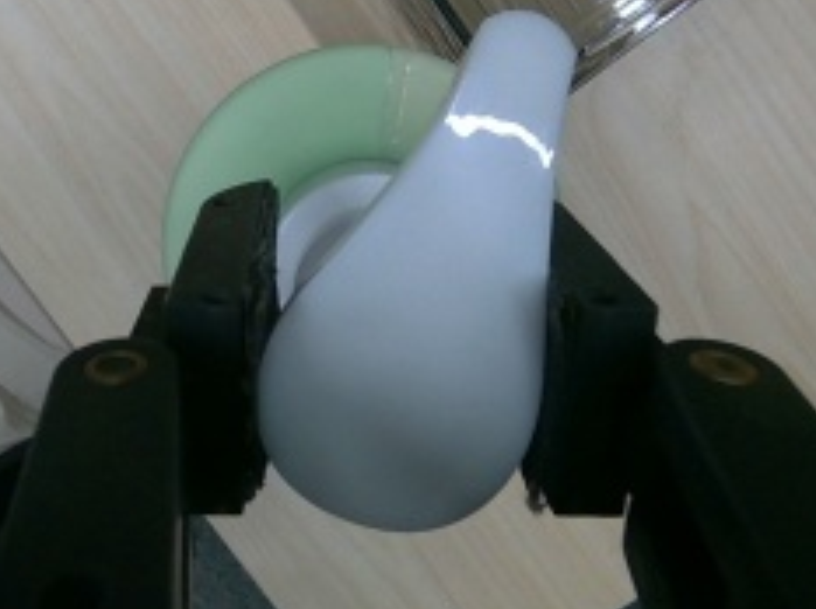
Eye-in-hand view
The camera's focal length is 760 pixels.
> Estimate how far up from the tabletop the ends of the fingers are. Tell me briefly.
The tips are 21.3 centimetres up.
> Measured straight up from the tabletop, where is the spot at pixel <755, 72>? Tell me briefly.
It's 0.0 centimetres up.
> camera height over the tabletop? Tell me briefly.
It's 32.4 centimetres up.
